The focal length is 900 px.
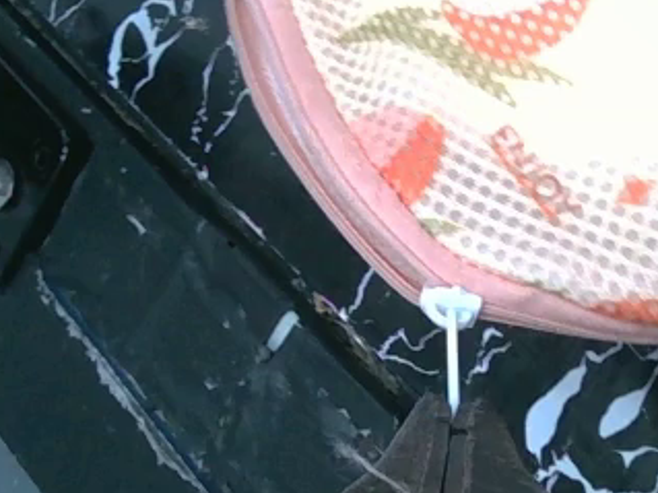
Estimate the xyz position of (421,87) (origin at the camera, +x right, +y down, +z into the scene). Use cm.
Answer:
(1.8, -2.9, 16.6)

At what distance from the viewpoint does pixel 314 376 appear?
0.269m

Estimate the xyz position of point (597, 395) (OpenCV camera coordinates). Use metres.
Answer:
(0.066, 0.036, 0.210)

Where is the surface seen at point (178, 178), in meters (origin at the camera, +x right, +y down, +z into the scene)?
(-0.048, -0.022, 0.317)

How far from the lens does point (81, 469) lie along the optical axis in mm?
324

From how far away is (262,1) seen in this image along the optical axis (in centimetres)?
17.9

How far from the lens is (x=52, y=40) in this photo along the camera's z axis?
0.364 meters

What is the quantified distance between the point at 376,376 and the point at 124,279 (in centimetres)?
11.0

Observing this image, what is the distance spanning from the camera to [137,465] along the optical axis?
30.7 centimetres

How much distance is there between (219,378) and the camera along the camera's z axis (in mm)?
292

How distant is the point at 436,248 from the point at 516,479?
0.195 feet

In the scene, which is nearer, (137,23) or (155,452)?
(155,452)

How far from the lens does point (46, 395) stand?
340 millimetres

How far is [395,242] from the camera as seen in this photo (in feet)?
0.506

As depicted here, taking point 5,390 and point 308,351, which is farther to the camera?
point 5,390

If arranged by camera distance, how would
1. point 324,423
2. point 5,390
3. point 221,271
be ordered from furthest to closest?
1. point 5,390
2. point 221,271
3. point 324,423

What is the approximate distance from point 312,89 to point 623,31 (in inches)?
2.25

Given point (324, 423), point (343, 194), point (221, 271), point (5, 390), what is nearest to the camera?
point (343, 194)

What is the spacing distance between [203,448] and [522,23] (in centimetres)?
18.2

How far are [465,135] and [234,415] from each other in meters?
0.155

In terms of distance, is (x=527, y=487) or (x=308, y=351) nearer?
(x=527, y=487)

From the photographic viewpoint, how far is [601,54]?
15.8 cm

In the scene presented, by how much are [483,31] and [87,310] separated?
21.2cm
